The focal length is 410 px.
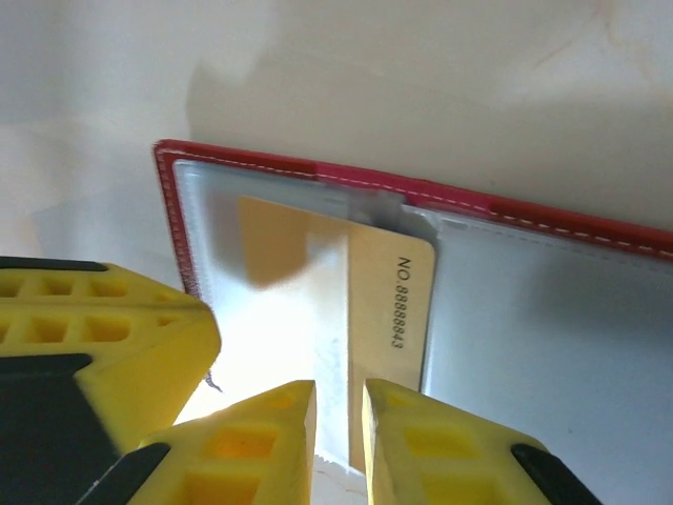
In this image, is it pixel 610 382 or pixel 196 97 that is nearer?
pixel 610 382

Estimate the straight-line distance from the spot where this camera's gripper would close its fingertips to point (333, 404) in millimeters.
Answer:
37

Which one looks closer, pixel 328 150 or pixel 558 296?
pixel 558 296

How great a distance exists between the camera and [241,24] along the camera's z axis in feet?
0.322

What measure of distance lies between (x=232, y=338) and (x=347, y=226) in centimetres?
7.1

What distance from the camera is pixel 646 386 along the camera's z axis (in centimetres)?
7.5

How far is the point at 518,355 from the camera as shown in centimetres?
8.7

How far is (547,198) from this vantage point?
7.6 cm

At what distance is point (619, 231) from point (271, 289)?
8.6 cm

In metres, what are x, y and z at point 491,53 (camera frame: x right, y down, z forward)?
(0.027, -0.035, 0.071)

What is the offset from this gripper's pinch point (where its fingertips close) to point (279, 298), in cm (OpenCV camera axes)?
(-1.8, -2.0, 2.8)

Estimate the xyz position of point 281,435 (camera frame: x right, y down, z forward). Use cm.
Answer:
(-0.9, 3.0, 6.7)

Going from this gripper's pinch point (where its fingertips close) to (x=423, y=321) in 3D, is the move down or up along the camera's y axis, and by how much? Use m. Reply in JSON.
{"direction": "up", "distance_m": 0.017}

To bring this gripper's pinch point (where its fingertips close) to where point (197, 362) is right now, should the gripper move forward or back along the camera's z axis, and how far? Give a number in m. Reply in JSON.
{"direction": "forward", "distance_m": 0.020}

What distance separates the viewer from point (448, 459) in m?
0.060

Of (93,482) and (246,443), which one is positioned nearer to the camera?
(246,443)

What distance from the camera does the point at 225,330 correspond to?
14.5cm

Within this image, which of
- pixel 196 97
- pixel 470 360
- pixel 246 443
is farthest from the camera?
pixel 196 97

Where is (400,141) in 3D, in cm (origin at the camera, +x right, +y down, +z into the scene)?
(1.4, -2.4, 8.8)

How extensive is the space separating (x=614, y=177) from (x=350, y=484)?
13.9 centimetres

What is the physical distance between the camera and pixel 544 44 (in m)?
0.066

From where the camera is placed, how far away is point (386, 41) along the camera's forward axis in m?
0.081

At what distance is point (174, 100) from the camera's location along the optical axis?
123 millimetres

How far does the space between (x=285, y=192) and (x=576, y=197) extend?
6.4cm

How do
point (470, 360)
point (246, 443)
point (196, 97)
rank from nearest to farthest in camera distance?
point (246, 443) → point (470, 360) → point (196, 97)

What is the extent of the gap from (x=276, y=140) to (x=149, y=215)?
0.077m

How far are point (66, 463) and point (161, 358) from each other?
29mm
